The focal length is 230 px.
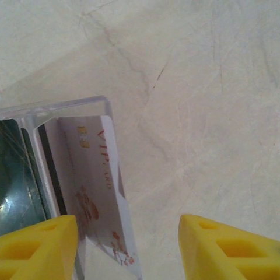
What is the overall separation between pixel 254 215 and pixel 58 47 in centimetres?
24.4

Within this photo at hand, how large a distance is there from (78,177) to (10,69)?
0.079m

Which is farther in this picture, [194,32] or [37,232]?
[194,32]

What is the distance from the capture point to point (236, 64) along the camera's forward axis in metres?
0.204

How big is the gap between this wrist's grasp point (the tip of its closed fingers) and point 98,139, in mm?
41

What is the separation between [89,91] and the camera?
157 millimetres

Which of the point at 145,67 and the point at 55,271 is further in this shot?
the point at 145,67

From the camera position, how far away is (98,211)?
5.09 inches

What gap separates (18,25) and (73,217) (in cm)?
12.0

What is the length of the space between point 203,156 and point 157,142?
1.92 inches

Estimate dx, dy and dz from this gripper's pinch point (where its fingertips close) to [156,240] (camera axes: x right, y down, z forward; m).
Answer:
(0.019, 0.053, 0.109)

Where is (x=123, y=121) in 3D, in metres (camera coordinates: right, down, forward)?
(-0.013, -0.014, 0.171)

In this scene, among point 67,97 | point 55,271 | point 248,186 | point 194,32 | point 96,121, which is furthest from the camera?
point 248,186

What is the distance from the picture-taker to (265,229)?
0.257m

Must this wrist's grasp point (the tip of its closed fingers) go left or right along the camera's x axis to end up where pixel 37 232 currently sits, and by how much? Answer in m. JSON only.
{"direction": "left", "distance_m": 0.028}

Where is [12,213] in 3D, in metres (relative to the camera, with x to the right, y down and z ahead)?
(-0.065, 0.038, 0.112)

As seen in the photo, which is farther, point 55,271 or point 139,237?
point 139,237

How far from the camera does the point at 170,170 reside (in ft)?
0.640

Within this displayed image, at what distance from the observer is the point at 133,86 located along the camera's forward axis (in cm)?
16.9

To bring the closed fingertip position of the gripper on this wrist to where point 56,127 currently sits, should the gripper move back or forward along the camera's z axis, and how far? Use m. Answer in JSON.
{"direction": "forward", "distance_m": 0.031}

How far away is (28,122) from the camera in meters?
0.098

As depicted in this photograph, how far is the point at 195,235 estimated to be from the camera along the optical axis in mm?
74

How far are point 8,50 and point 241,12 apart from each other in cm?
18.4

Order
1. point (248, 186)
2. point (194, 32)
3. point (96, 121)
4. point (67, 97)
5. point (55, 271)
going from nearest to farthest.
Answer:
point (55, 271) < point (96, 121) < point (67, 97) < point (194, 32) < point (248, 186)

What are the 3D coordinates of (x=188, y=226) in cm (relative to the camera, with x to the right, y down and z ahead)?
(1.7, 3.0, 8.1)

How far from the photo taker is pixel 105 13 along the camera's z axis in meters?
0.153

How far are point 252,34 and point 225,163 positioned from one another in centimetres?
11.6
